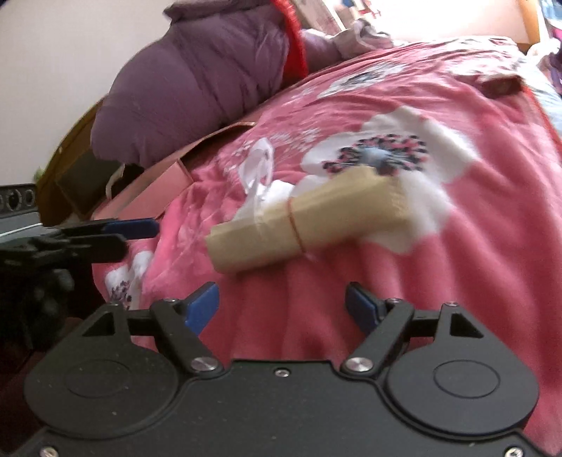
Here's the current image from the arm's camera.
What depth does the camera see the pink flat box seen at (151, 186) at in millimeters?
464 mm.

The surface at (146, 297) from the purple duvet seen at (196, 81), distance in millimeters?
709 mm.

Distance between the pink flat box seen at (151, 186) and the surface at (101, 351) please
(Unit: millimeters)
477 mm.

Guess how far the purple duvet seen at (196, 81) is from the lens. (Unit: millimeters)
706 mm.

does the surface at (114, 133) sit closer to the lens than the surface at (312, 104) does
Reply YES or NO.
NO.

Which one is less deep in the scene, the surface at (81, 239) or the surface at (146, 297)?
The surface at (81, 239).

